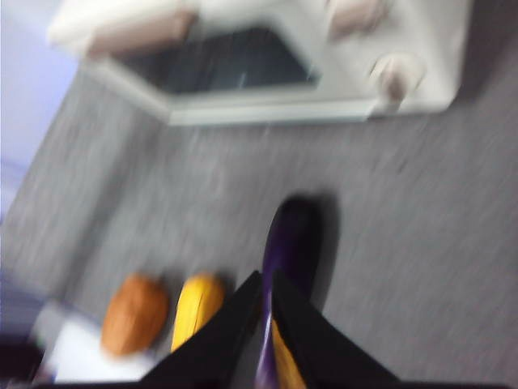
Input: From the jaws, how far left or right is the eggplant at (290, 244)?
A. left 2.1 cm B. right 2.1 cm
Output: B. right 2.1 cm
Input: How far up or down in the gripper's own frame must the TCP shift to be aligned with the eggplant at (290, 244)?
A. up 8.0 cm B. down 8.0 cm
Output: B. down 8.0 cm
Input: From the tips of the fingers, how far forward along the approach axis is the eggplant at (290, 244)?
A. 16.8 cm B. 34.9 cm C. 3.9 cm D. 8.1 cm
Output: A. 16.8 cm
